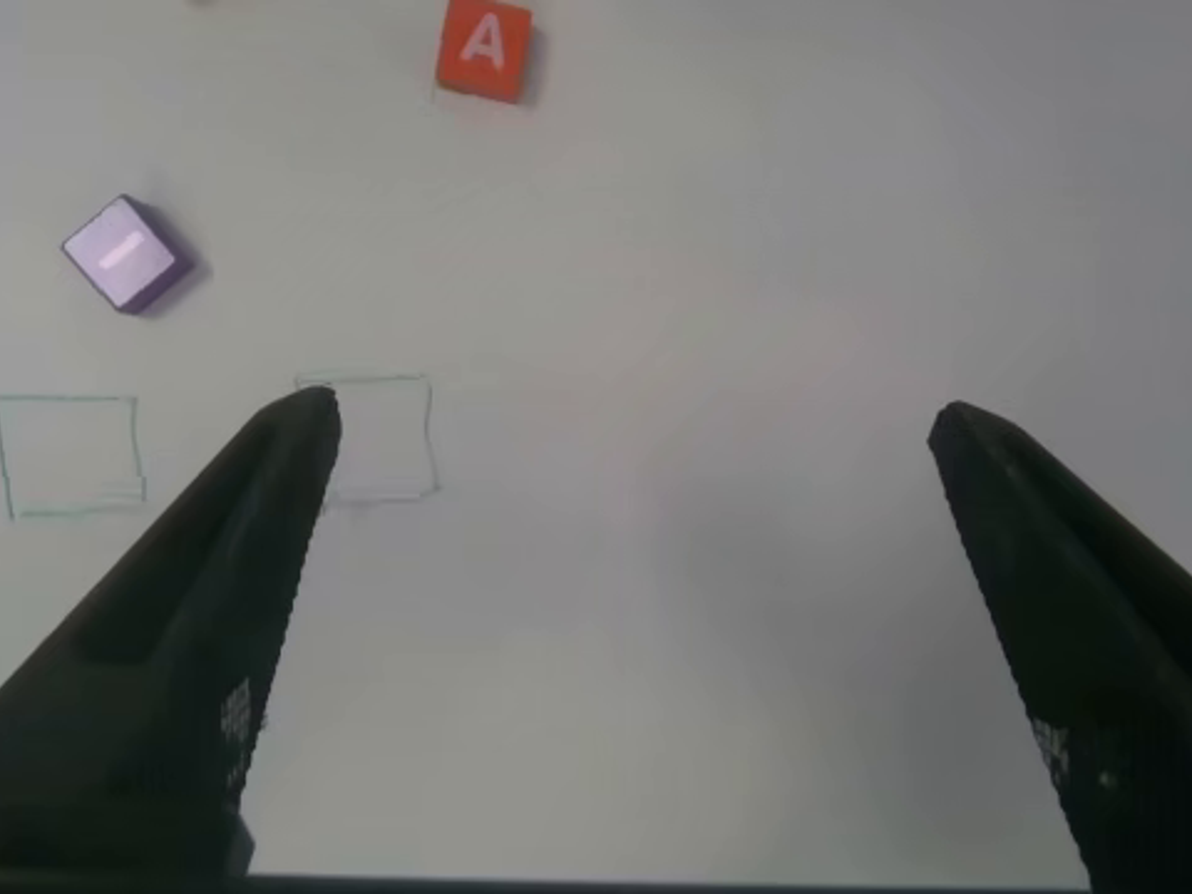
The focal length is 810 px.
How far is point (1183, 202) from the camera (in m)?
0.328
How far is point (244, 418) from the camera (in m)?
0.304
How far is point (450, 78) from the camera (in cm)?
28.9
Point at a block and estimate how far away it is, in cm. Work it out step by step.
Position in the image: (475, 60)
Edge pixels: (443, 41), (524, 55)
Apparent span = sqrt((524 - 443)**2 + (55 - 41)**2) = 82 px
Physical span ~ 2.9 cm
Distance = focal length * physical span / apparent span = 810 * 2.9 / 82 = 28.6 cm
